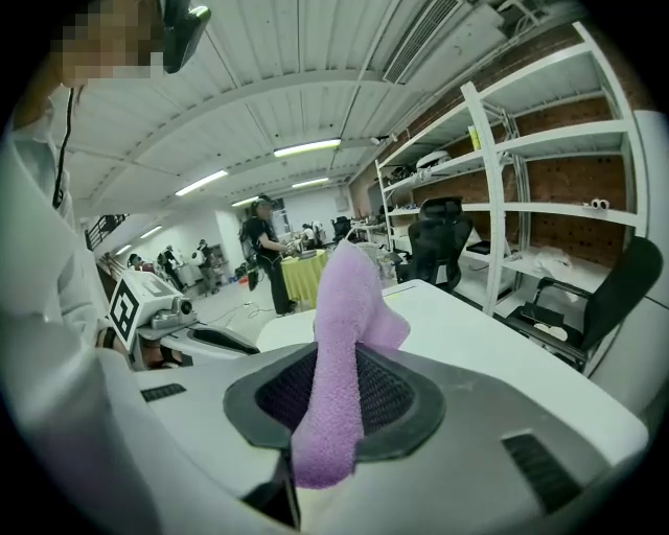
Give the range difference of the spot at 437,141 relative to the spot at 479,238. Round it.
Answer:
0.3m.
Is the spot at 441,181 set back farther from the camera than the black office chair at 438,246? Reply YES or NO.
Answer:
YES.
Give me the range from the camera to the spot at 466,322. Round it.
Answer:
0.3m.
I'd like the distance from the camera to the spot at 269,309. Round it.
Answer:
2.5m.
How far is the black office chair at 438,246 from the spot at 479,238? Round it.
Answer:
0.8m.
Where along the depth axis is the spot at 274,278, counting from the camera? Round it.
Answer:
2.0m.
